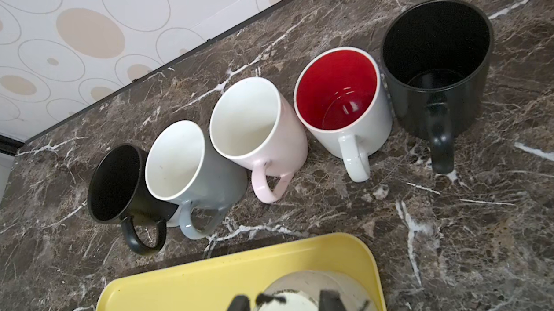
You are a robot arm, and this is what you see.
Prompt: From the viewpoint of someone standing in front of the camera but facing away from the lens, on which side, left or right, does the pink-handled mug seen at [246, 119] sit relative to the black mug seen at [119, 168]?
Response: right

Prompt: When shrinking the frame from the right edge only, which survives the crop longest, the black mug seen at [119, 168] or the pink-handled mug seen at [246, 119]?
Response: the black mug

